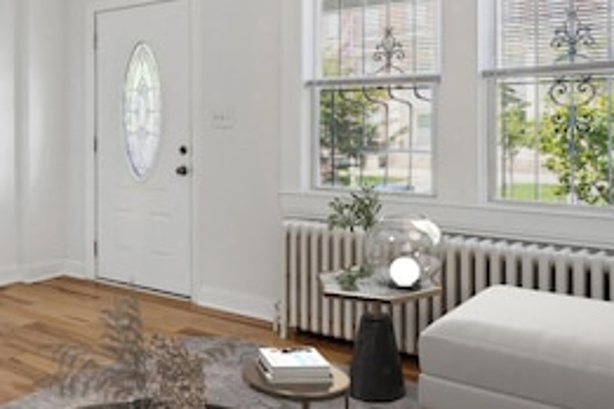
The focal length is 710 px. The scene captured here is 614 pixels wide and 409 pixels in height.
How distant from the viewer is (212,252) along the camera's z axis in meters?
4.97

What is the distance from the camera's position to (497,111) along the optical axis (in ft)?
13.3

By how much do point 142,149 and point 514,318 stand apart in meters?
3.20

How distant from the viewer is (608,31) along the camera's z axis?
376cm

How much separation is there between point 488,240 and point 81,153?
3251mm

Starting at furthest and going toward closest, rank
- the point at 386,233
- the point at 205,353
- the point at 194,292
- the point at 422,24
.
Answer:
the point at 194,292, the point at 422,24, the point at 386,233, the point at 205,353

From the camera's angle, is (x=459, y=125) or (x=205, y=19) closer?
(x=459, y=125)

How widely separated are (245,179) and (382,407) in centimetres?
184

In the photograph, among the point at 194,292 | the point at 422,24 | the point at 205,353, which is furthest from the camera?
the point at 194,292

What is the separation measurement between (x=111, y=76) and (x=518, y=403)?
12.5ft

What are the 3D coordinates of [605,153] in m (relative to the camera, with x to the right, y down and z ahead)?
(1.38, -0.27, 3.85)

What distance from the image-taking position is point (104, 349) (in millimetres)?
1758

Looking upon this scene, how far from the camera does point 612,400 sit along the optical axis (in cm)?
267

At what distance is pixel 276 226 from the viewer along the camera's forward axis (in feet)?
15.4

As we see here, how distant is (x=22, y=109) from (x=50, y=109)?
26 cm

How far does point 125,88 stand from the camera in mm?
5358

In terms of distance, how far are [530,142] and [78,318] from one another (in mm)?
2863

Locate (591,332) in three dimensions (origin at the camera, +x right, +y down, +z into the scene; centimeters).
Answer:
(95, 43, 284)

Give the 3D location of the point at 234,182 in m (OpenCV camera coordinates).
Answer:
(-0.51, -0.16, 4.82)

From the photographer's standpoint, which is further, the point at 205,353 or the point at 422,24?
the point at 422,24

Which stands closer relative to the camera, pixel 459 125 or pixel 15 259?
pixel 459 125

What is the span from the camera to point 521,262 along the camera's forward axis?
3810 mm

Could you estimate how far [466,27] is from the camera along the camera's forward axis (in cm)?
401
